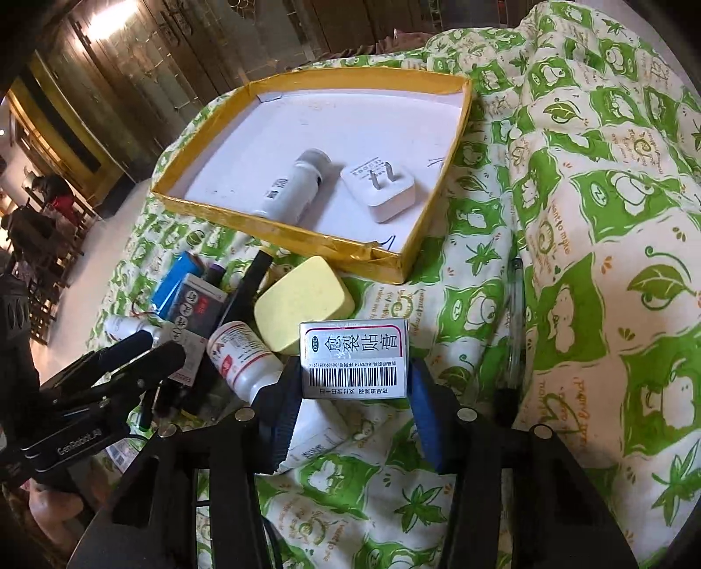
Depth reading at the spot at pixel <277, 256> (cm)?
about 20 cm
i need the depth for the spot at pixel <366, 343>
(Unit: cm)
about 11 cm
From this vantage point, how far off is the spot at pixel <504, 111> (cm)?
about 19 cm
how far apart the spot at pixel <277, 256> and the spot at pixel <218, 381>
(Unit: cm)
about 11 cm
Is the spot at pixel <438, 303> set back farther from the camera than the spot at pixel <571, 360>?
yes
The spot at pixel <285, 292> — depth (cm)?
about 17 cm
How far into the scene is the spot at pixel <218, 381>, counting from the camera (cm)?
about 17 cm
